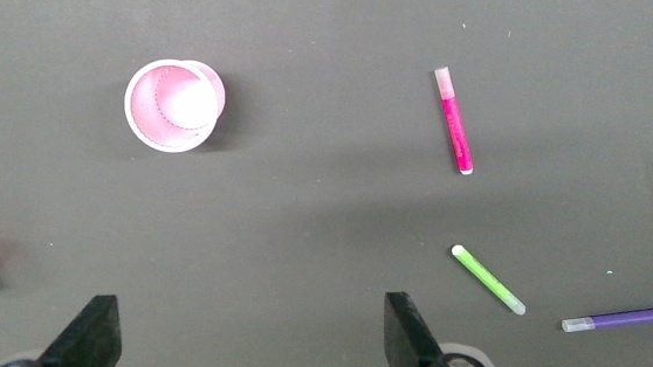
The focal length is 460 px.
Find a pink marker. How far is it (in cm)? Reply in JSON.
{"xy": [451, 109], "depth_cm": 52.9}
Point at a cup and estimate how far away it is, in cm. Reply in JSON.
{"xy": [176, 97], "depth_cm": 52.4}
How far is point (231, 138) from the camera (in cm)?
54.3
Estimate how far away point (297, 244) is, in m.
0.575
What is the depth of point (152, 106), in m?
0.499
